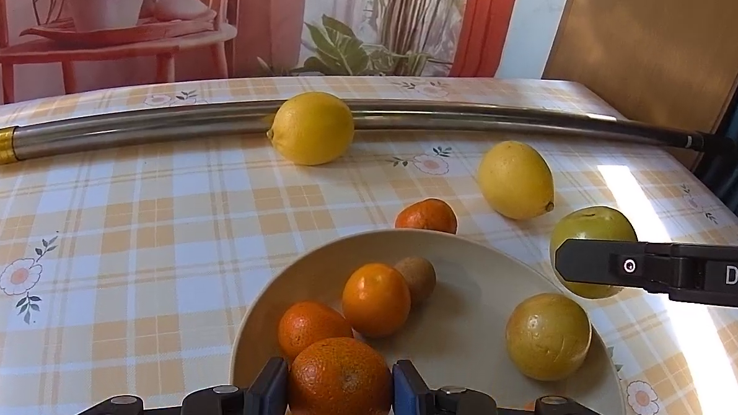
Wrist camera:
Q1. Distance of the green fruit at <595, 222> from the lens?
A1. 7.6 inches.

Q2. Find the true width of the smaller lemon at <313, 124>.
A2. 2.3 inches.

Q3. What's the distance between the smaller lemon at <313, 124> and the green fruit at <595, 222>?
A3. 8.1 inches.

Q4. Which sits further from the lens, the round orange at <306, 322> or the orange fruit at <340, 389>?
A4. The round orange.

